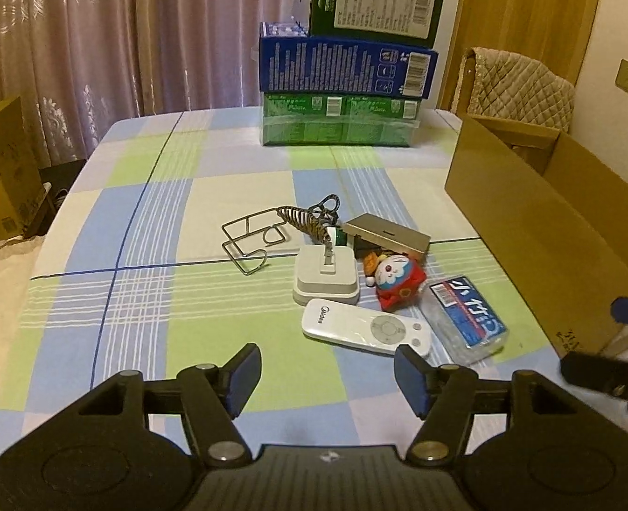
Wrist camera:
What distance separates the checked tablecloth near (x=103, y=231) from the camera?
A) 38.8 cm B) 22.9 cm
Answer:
A) 38.8 cm
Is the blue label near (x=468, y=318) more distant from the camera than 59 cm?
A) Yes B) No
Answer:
B) No
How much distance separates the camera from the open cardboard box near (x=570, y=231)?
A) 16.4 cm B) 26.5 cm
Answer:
B) 26.5 cm
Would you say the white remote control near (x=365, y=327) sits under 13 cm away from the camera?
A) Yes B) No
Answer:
B) No
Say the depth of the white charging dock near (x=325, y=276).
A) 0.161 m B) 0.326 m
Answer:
B) 0.326 m
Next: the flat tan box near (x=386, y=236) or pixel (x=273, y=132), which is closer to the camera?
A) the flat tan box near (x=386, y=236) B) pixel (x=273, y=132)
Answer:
A) the flat tan box near (x=386, y=236)
